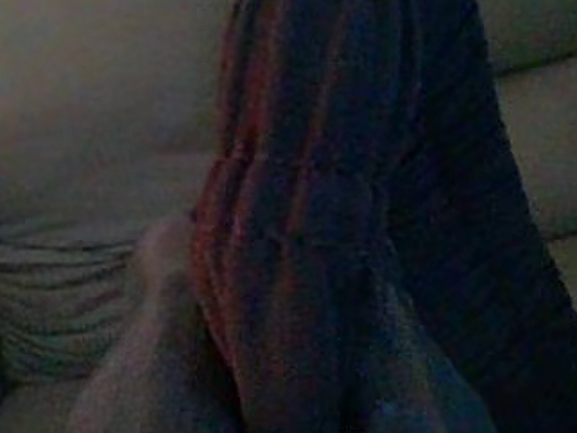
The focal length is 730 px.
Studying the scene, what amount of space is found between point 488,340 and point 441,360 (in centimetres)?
5.9

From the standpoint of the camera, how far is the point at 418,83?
0.074 metres

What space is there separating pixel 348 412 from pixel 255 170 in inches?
0.89

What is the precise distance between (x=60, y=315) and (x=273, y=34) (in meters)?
0.941

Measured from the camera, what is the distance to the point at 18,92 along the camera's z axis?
0.917 m

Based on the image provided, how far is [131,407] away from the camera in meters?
0.063

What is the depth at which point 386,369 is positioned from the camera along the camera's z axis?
6.3 centimetres

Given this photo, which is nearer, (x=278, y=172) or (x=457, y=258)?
(x=278, y=172)

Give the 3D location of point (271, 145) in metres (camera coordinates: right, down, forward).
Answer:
(-0.002, -0.006, 0.067)

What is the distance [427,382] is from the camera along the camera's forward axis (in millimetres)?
65

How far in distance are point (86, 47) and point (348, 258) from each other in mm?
932

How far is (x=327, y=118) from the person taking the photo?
67 mm

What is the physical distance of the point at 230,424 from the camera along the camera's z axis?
0.061 metres

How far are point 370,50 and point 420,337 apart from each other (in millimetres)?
27

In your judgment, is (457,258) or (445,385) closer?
(445,385)

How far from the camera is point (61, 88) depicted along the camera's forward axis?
91.9 centimetres

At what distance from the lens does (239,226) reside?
65 mm

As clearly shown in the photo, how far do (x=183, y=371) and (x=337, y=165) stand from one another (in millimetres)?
23

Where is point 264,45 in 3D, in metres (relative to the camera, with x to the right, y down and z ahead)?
(-0.002, -0.017, 0.071)

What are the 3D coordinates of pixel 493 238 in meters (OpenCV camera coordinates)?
(0.034, 0.004, 0.124)
